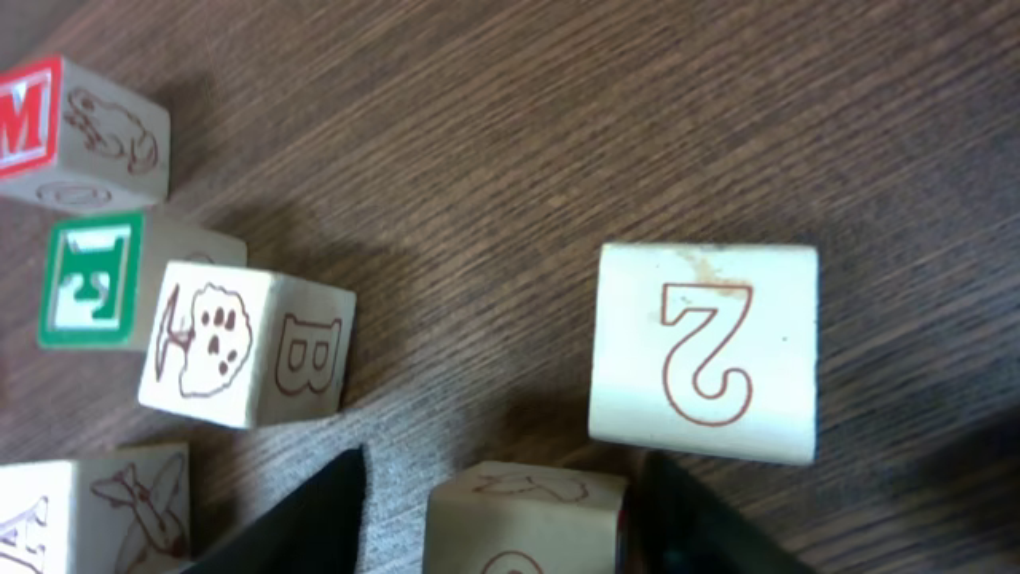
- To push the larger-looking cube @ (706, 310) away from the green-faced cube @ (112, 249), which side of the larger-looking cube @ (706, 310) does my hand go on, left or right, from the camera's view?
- left
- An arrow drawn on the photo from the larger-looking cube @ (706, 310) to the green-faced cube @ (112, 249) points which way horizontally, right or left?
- left
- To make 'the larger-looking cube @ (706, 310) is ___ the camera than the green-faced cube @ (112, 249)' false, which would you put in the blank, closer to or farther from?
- farther from
